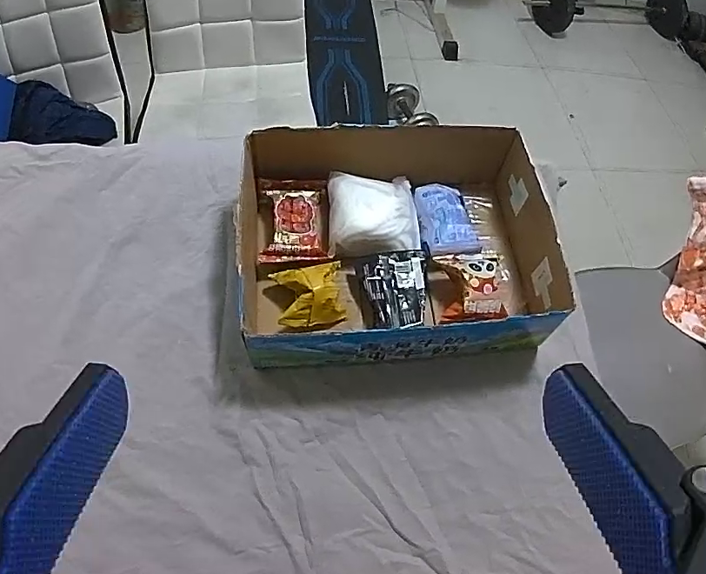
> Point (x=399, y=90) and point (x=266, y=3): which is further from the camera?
point (x=399, y=90)
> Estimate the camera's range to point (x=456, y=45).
1.99 meters
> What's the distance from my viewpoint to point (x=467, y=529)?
0.50 meters
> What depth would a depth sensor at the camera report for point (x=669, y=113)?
2.02 meters
